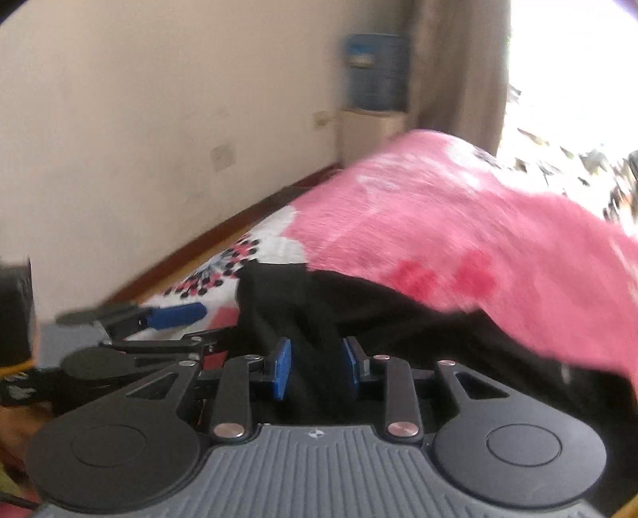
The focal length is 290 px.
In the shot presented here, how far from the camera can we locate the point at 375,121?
1203 millimetres

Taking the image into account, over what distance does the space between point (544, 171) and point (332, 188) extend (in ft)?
3.943

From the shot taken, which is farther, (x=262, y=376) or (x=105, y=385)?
(x=105, y=385)

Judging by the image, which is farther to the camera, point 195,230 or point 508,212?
point 195,230

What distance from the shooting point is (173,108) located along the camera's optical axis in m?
0.771

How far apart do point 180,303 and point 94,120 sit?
758mm

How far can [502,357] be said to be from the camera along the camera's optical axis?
20.3cm

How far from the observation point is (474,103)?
1048 mm

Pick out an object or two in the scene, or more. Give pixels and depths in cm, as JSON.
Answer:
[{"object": "black garment", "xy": [398, 318], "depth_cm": 22.9}]

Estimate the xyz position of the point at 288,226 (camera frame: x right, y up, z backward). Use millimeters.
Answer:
(-33, 57, -354)

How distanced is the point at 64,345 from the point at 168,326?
10.3 centimetres

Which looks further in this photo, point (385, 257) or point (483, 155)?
point (483, 155)

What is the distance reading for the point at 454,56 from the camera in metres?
0.989

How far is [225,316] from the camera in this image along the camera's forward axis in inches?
10.22

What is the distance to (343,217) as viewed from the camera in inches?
14.08

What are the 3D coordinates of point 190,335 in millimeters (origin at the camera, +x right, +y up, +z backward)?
(-86, -42, -189)

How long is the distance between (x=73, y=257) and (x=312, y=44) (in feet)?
3.974

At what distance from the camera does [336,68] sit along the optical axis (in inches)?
44.60
